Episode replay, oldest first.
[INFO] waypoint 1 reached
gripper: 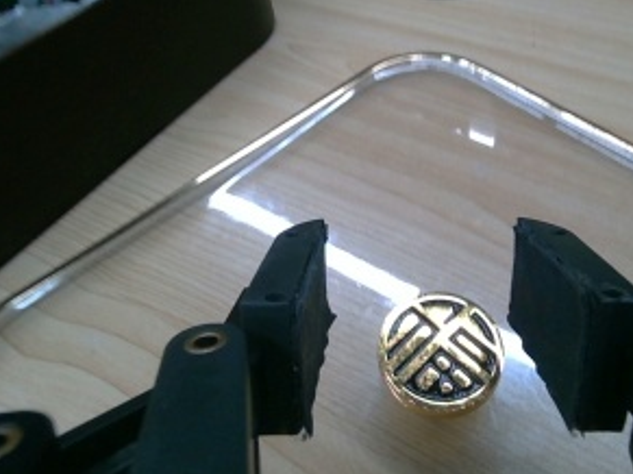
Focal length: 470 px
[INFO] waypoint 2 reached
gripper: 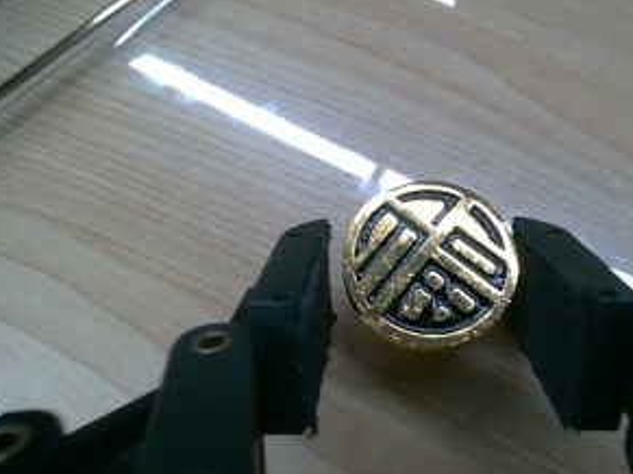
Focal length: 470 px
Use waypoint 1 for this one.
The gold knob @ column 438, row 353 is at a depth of 136 mm.
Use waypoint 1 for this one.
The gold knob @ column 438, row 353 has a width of 36 mm.
